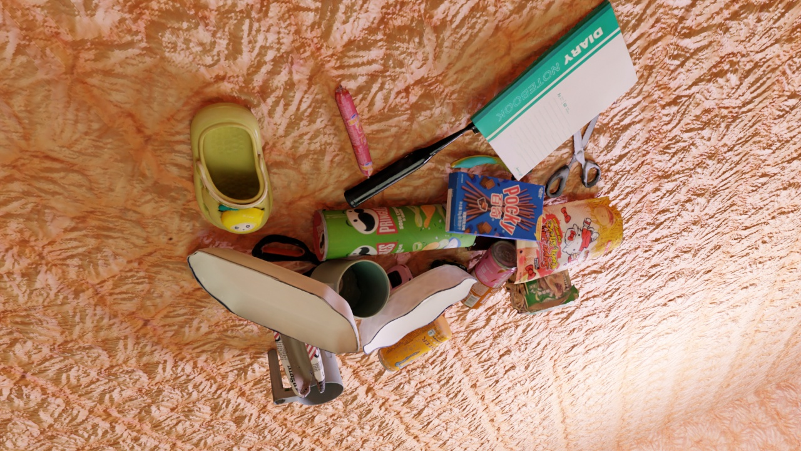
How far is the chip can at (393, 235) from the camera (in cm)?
82.6
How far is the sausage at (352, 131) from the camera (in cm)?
70.5
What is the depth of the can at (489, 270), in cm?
99.2
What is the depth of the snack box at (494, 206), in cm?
83.0
